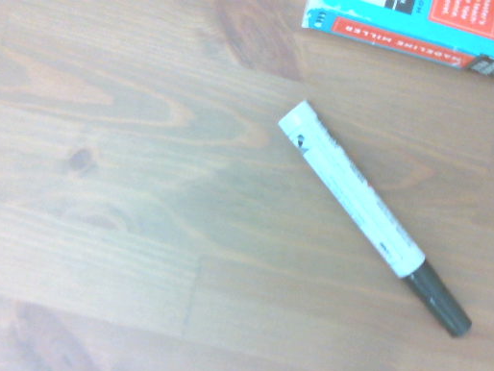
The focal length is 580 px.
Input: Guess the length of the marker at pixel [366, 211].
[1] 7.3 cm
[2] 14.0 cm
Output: 2
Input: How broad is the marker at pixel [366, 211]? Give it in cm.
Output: 1.6 cm
